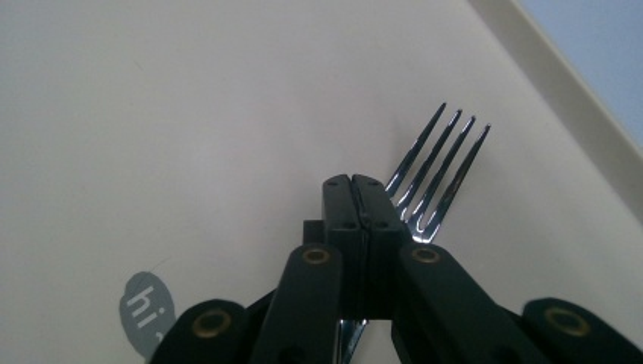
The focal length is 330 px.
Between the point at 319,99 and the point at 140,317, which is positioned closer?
the point at 140,317

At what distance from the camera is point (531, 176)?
0.129 m

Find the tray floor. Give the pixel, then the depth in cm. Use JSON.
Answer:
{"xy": [190, 114], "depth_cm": 13.9}

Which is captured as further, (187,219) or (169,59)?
(169,59)

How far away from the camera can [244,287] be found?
0.119m

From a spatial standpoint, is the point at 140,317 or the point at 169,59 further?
the point at 169,59

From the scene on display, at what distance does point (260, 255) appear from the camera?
12.2 centimetres

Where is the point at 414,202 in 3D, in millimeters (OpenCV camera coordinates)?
(36, 8, 127)

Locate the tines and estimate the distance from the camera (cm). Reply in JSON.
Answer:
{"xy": [442, 170], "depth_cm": 13.0}

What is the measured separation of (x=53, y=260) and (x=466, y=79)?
180 mm

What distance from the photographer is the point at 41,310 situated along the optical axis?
117 millimetres

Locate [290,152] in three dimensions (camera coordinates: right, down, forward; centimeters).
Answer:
(-1.2, -1.2, 13.4)

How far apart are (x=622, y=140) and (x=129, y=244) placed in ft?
0.613

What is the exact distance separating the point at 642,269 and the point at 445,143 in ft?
0.268

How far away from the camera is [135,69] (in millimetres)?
146

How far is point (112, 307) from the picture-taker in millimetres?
118

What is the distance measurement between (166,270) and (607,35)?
0.712ft

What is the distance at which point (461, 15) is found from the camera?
0.495 feet

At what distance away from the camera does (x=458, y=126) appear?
0.136 m
